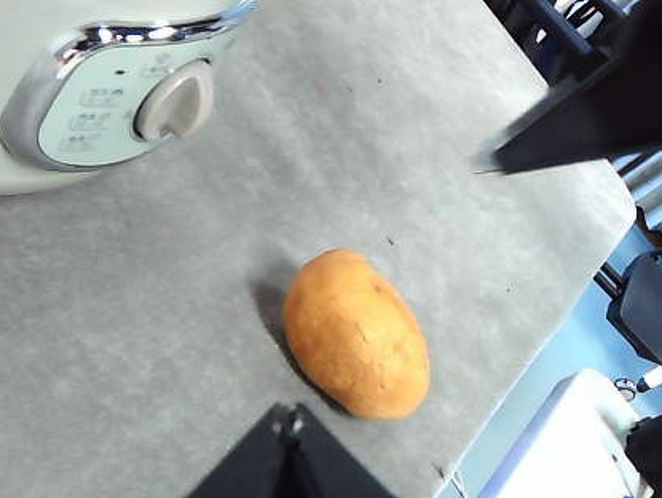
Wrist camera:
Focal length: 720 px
* **nearest pick (the surface at (472, 193), the surface at (431, 404)):** The surface at (431, 404)
* **distance the surface at (431, 404) to the surface at (472, 193):** 24.2 cm
* **the surface at (423, 385) observed depth:** 36.8 cm
* **range to the surface at (88, 98):** 25.5 cm
